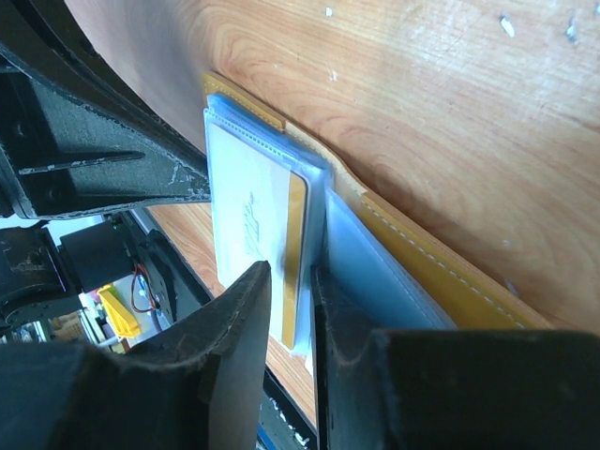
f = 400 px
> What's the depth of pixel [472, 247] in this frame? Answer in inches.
3.7
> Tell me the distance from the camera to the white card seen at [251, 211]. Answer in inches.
6.0
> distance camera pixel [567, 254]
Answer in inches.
3.0
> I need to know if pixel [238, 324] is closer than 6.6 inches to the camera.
yes
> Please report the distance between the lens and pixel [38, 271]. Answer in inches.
13.9
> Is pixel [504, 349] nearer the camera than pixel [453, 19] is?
yes
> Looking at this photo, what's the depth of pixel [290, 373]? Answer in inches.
8.6
